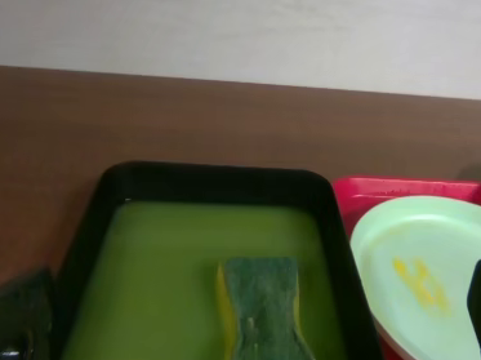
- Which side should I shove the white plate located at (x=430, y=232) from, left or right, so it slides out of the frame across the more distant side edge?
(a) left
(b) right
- (b)
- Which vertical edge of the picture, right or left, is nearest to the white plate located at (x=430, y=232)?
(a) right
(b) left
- (a)
